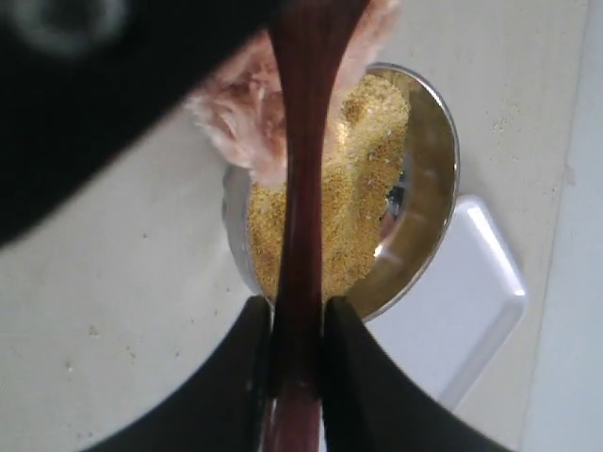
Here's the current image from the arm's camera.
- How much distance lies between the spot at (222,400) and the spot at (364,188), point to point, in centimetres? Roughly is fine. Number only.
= 20
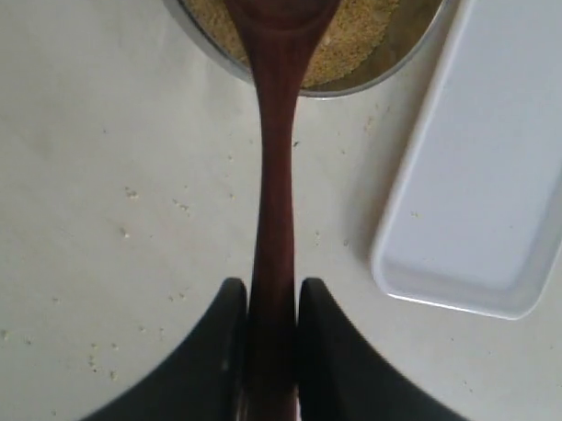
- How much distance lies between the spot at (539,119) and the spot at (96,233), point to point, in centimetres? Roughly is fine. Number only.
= 32
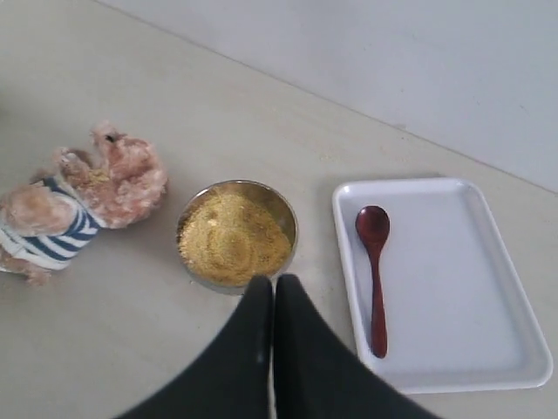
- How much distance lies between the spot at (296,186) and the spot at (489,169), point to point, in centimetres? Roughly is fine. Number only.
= 27
